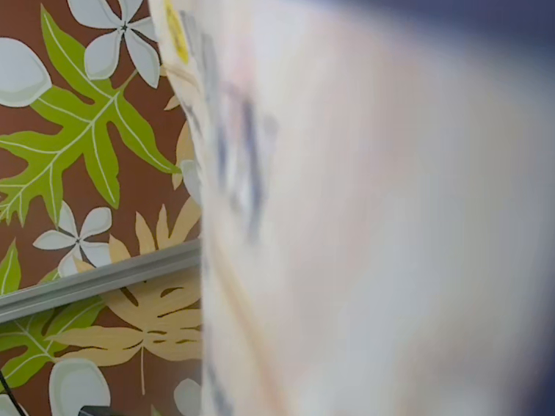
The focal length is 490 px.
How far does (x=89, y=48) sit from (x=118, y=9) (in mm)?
60

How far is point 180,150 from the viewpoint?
665 millimetres

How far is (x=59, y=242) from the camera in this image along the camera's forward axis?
1.994ft

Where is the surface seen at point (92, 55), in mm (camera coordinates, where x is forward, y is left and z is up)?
(631, 238, 179)

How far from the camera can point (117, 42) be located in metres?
0.642

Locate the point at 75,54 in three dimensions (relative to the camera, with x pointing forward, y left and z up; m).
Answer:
(0.624, 0.257, 0.179)

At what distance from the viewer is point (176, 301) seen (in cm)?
65.8

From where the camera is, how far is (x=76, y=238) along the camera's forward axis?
24.22 inches

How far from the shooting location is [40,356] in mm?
594

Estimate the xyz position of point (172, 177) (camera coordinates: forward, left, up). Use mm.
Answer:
(660, 143, 36)

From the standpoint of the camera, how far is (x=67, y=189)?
0.614 metres

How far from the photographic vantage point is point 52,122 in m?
0.611

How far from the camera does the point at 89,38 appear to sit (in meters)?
0.631
